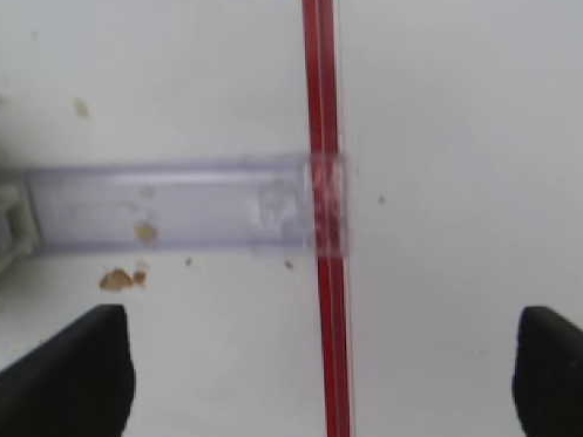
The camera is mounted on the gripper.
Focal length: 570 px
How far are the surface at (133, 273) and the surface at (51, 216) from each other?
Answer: The actual distance between the surface at (133, 273) and the surface at (51, 216) is close to 38 mm.
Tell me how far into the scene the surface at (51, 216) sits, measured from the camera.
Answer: The camera depth at the surface at (51, 216) is 226 mm.
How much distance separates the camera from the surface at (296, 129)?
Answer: The surface at (296, 129) appears at a camera distance of 205 mm.
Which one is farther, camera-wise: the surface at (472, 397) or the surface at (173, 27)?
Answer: In this photo, of the surface at (472, 397) and the surface at (173, 27), the more distant one is the surface at (472, 397).
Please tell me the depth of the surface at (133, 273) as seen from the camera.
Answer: The camera sees the surface at (133, 273) at a depth of 233 mm.
